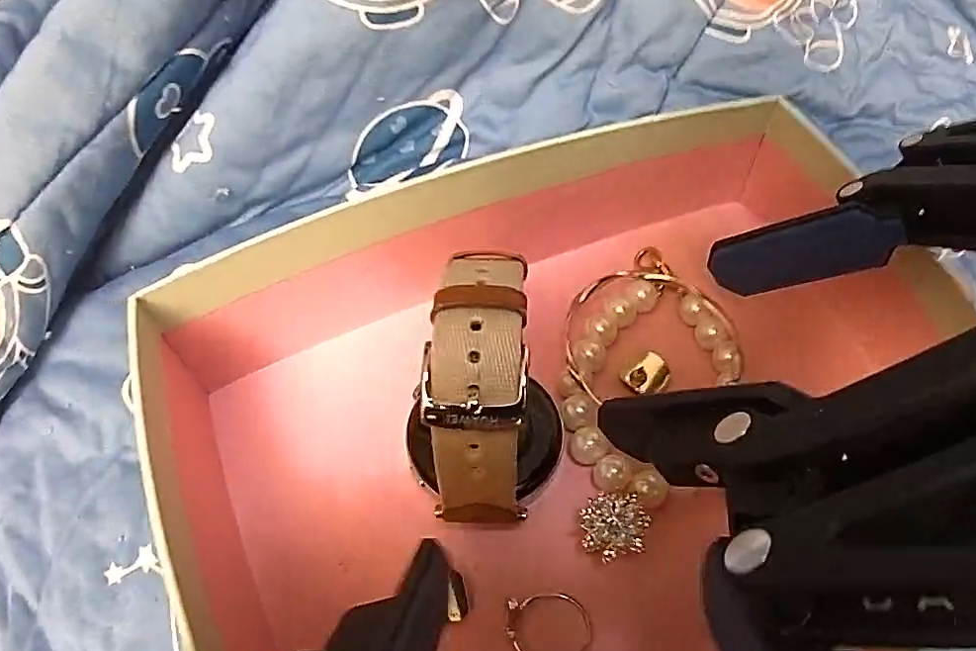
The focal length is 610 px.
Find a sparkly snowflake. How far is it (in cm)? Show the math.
Position in the image: (617, 527)
Opposite edges: (579, 528), (648, 528)
Apparent span = 648 - 579 = 69 px
Physical span ≈ 1.7 cm
Distance = focal length * physical span / apparent span = 610 * 1.7 / 69 = 15.0 cm
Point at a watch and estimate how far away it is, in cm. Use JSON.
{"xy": [475, 399], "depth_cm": 10.5}
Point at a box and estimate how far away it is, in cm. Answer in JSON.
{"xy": [258, 270], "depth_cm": 13.1}
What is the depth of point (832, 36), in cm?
22.9
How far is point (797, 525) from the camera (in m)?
0.08
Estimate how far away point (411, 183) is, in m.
0.14
